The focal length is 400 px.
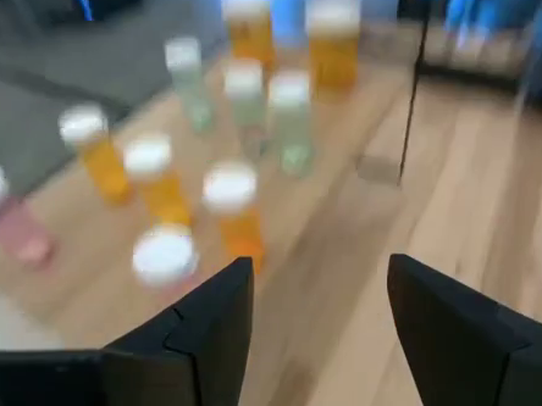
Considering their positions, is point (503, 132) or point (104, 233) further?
point (503, 132)

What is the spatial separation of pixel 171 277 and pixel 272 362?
0.208m

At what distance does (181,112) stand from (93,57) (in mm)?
2572

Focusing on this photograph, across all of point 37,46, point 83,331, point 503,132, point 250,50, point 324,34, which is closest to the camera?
point 83,331

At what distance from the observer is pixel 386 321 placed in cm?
35.5

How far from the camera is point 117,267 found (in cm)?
24.2

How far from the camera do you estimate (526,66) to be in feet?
1.883

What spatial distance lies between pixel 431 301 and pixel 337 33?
0.285 meters

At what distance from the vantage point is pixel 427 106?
1.862ft

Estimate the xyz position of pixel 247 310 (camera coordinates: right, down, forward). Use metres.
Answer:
(-0.006, 0.025, 0.093)

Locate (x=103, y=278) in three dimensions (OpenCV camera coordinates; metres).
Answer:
(-0.100, 0.045, 0.237)

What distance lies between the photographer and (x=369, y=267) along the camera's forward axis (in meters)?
0.395

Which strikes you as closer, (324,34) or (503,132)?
(324,34)

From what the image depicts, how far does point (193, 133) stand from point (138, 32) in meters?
2.778

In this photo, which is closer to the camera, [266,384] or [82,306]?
[82,306]

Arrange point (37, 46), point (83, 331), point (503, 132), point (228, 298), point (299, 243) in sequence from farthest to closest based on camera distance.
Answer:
1. point (37, 46)
2. point (503, 132)
3. point (299, 243)
4. point (83, 331)
5. point (228, 298)

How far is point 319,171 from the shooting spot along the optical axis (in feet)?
0.931

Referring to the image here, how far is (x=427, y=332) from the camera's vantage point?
0.081m

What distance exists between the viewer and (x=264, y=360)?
344 millimetres

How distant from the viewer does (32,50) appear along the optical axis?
106.22 inches

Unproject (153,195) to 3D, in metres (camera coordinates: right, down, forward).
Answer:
(-0.068, -0.004, 0.230)

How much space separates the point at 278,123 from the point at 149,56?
248.9 cm
